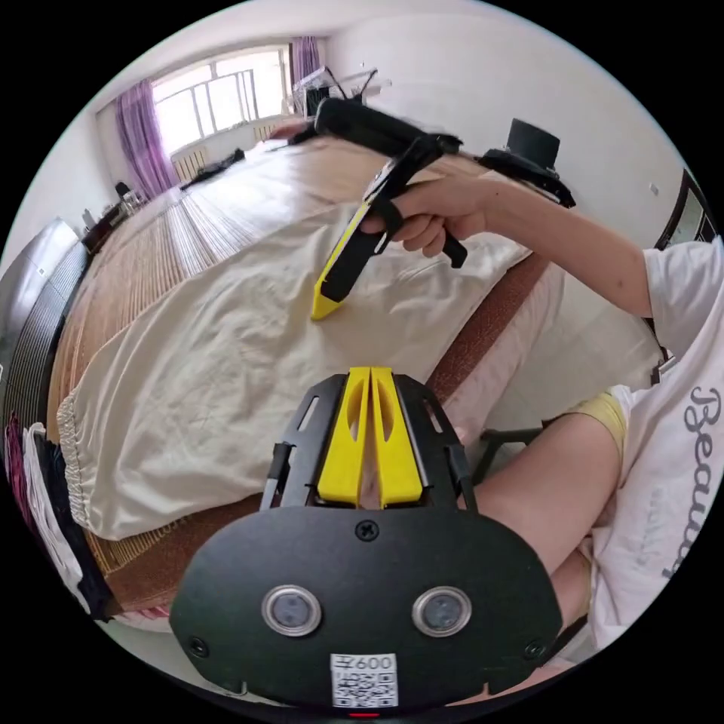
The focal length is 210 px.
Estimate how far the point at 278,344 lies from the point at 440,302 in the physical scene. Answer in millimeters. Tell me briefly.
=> The distance is about 353 mm.
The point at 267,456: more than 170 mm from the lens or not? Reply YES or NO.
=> YES
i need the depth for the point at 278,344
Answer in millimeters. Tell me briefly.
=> About 395 mm.
